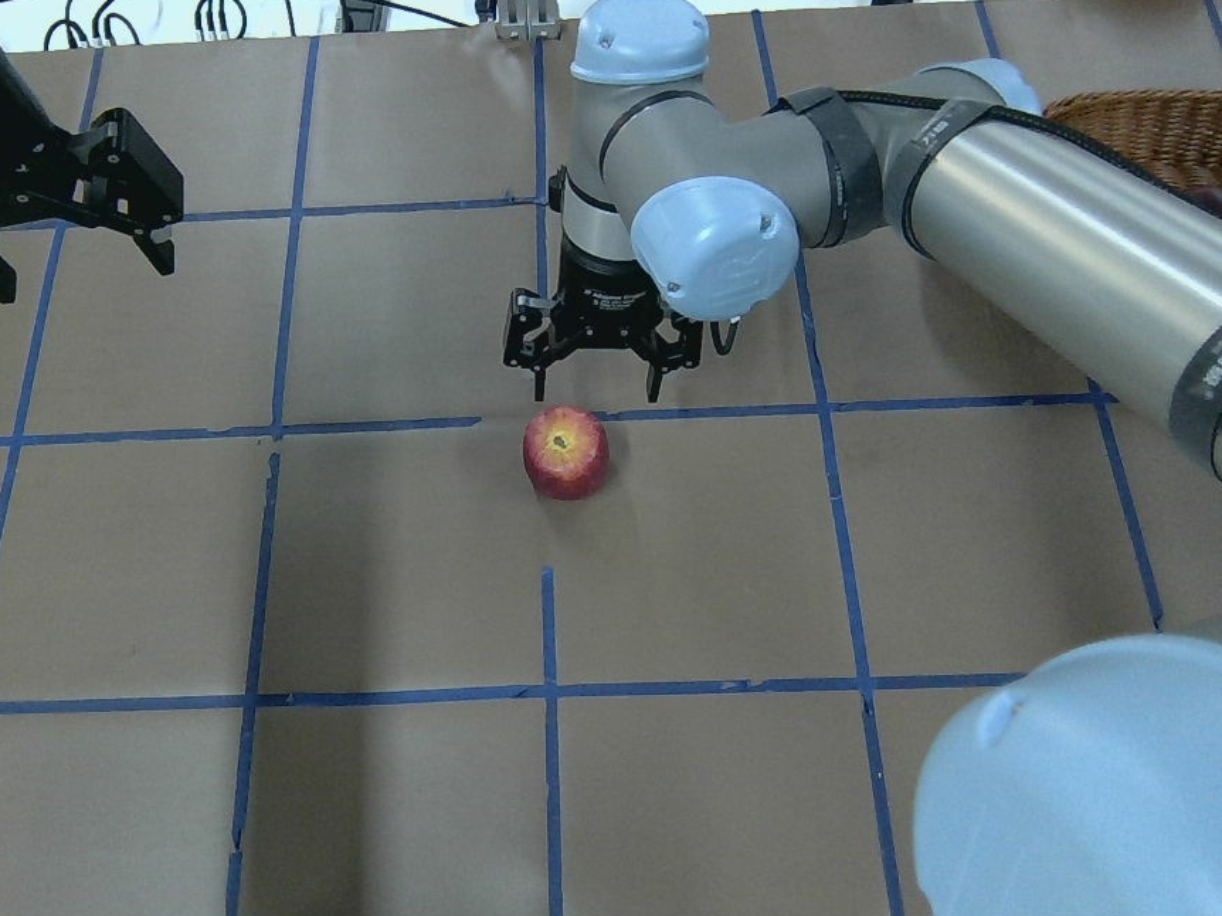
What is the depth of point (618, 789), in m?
0.750
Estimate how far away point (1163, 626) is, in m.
0.780
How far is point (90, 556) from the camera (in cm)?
85.7
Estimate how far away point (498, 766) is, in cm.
76.5
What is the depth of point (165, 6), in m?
1.229
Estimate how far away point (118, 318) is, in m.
0.951
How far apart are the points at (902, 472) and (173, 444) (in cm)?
64.3
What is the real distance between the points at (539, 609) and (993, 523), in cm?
38.4
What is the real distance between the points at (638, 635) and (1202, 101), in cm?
71.7
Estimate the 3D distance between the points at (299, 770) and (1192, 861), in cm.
68.5
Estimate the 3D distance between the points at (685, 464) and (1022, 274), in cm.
45.4
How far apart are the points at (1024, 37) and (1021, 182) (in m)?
0.742
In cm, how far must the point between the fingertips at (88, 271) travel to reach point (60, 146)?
10.5
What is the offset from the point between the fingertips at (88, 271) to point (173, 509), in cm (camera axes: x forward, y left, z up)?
30.9, 6.1, -15.8
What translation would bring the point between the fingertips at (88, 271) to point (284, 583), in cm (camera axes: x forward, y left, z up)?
27.6, -4.4, -21.7
